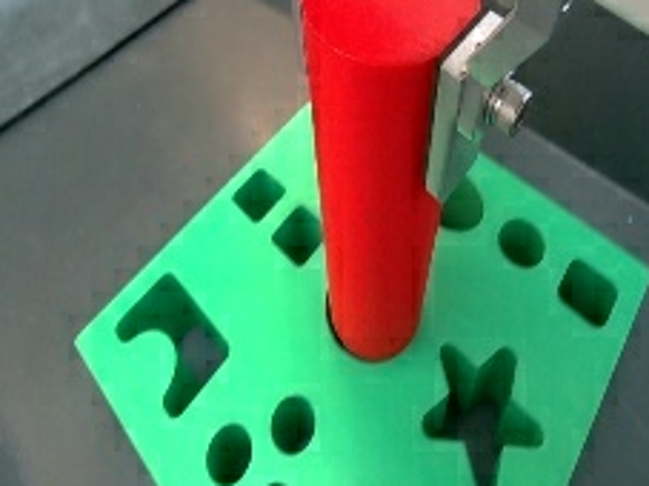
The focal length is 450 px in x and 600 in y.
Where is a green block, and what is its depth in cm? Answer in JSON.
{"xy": [278, 407], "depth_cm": 22.2}
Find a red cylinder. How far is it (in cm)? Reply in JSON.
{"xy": [381, 1], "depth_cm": 12.0}
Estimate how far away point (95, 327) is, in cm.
24.8
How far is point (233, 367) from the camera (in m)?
0.231
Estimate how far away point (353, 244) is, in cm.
16.1
